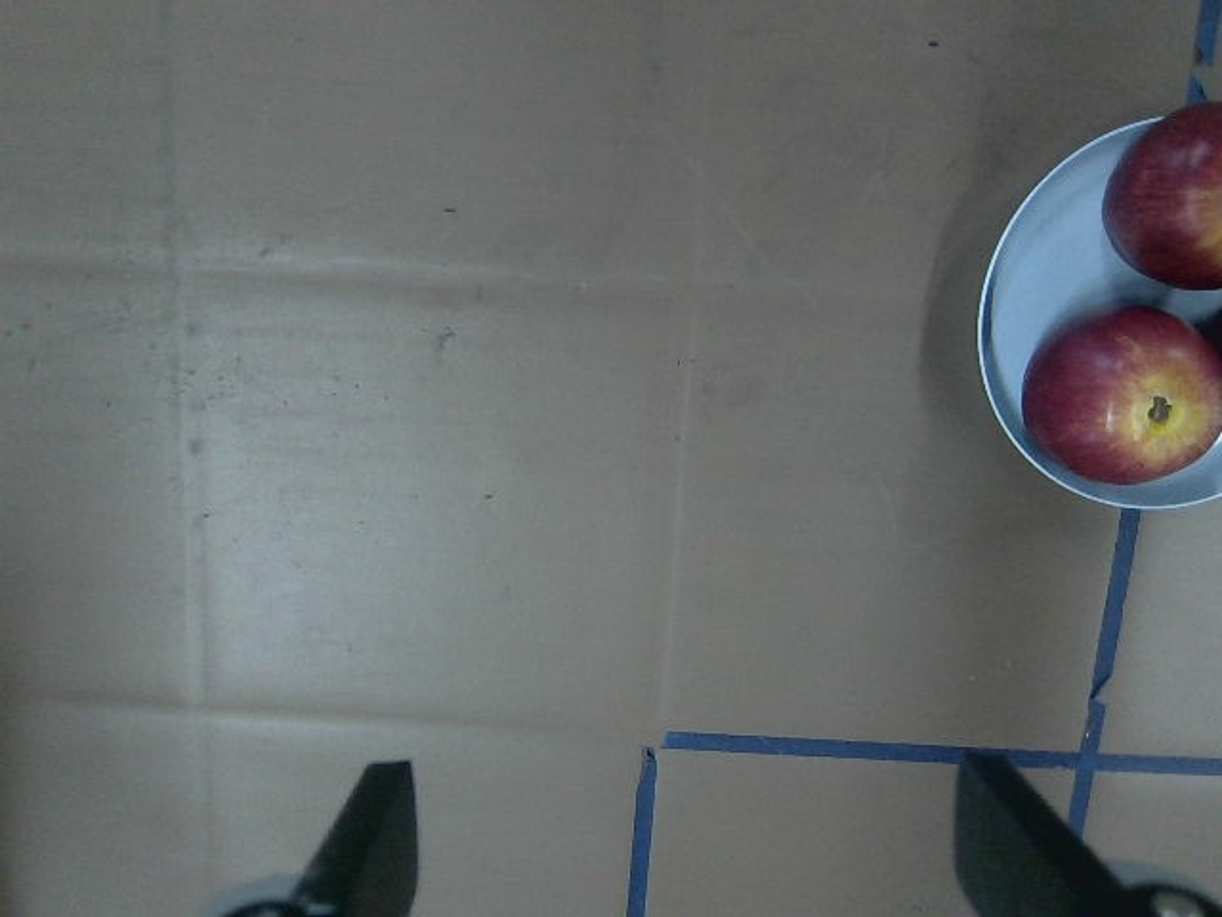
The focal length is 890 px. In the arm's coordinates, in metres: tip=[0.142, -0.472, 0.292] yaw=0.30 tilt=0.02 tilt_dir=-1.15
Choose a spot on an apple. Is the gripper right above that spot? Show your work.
Apple: at (1121, 386)
Spot straight below the gripper: (642, 504)
Offset right in the image: about 0.202 m
Offset up in the image: about 0.059 m
Image right, in the arm's axes = (cos(yaw), sin(yaw)) = (cos(0.30), sin(0.30)) = (0.955, 0.296)
Image up, in the arm's axes = (-sin(yaw), cos(yaw)) = (-0.296, 0.955)
Move = offset right * image right + offset up * image up = 0.202 * (0.955, 0.296) + 0.059 * (-0.296, 0.955) = (0.175, 0.116) m
Goal = tip + move = (0.142, -0.472) + (0.175, 0.116) = (0.317, -0.356) m
Length of the move = sqrt(0.175^2 + 0.116^2) = 0.210 m
Lined up (within 0.02 m)? 0.210 >= 0.02, so no
